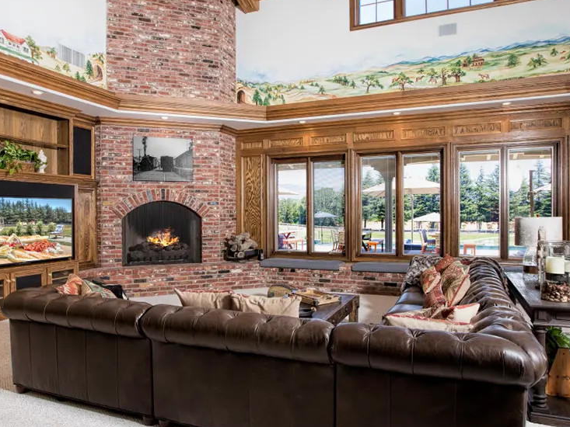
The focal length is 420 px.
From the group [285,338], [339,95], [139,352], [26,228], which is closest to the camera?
[285,338]

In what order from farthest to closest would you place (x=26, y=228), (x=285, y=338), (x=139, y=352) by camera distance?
1. (x=26, y=228)
2. (x=139, y=352)
3. (x=285, y=338)

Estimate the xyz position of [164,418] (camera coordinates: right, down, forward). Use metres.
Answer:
(-0.72, 1.22, 2.52)

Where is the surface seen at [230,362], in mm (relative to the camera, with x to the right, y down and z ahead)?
(-294, 808, 2295)

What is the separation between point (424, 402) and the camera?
6.24 feet

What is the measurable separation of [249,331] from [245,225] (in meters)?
5.63

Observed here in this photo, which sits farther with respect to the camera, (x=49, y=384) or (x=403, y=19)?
(x=403, y=19)

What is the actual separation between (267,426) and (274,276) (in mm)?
5074

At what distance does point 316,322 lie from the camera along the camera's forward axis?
2.17 meters

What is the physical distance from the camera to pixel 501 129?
6.33 metres

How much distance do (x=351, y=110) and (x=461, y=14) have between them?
2086 mm

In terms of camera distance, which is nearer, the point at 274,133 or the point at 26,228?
the point at 26,228

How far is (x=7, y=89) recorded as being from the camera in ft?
17.3

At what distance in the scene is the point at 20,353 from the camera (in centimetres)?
298

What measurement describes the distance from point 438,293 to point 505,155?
388 centimetres

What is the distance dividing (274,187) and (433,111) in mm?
2991

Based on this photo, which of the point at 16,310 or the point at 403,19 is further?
the point at 403,19

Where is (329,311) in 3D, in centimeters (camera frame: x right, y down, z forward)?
(39, 86, 368)

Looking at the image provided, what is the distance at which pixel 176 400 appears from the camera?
8.08 feet

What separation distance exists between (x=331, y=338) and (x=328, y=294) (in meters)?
2.25

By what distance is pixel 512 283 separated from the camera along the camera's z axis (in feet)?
11.1

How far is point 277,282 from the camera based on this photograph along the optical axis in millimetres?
7276

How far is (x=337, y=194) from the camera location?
746 centimetres
